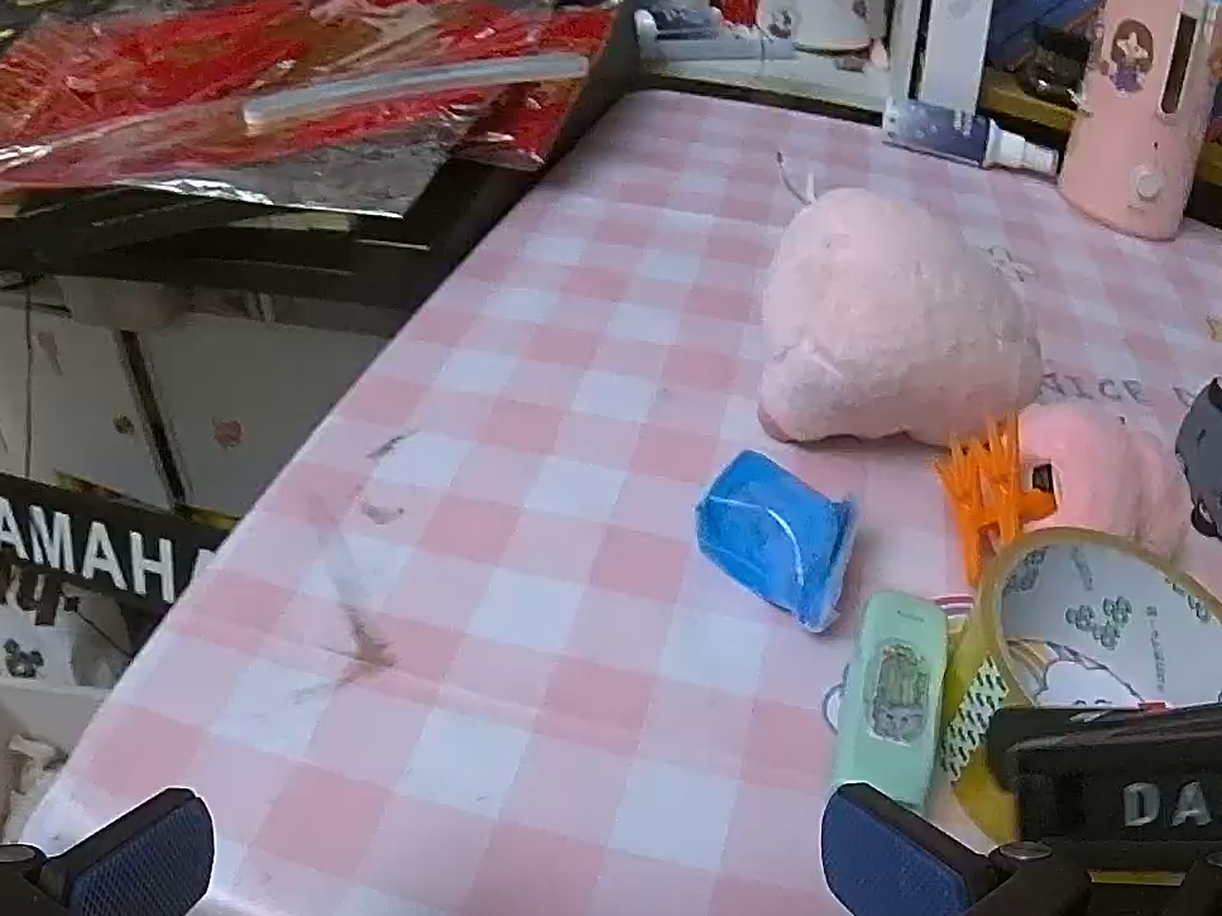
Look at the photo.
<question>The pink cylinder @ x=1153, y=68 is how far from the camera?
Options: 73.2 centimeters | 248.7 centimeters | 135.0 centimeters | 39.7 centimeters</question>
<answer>39.7 centimeters</answer>
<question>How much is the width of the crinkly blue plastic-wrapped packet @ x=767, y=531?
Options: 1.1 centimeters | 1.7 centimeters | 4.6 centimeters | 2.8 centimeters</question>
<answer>4.6 centimeters</answer>
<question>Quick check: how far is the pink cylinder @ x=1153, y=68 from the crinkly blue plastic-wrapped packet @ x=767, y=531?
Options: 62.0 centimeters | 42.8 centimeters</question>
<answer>42.8 centimeters</answer>
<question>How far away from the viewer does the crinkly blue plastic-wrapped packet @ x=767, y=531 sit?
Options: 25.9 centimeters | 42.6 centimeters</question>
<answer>25.9 centimeters</answer>
